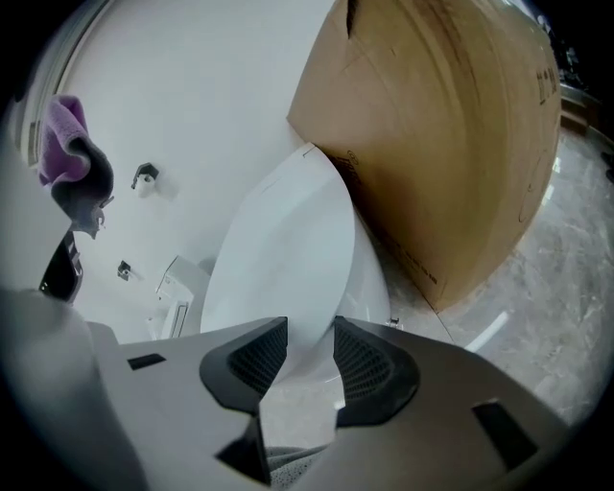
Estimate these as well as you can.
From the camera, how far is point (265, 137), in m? 0.637 m
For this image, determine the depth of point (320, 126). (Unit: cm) 28.4 cm
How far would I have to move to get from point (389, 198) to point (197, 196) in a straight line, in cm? 99.1 cm
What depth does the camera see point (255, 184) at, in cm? 78.1 cm
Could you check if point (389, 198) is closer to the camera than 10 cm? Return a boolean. False
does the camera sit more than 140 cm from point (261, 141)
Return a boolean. False
